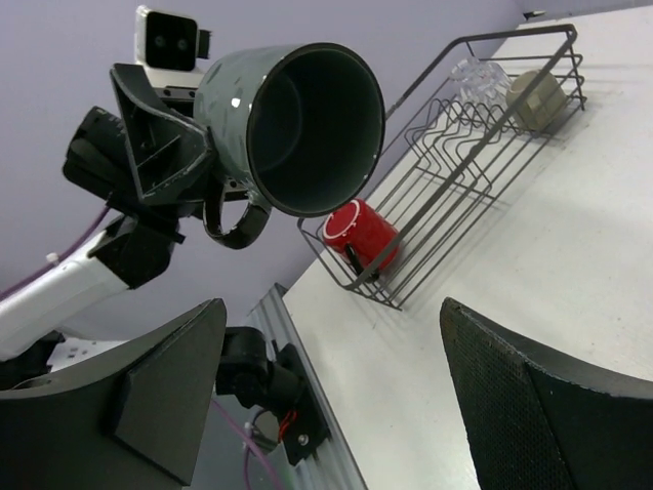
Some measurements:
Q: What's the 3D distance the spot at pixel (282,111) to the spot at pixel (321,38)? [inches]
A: I'd say 20.0 inches.
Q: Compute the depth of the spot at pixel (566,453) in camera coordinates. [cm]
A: 7.3 centimetres.
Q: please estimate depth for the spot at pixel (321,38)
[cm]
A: 70.0 centimetres or so.
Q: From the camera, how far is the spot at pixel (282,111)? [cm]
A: Close to 27.0 centimetres.
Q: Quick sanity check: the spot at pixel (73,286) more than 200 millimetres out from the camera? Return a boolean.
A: true
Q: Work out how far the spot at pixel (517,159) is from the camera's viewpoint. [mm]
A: Roughly 555 millimetres.
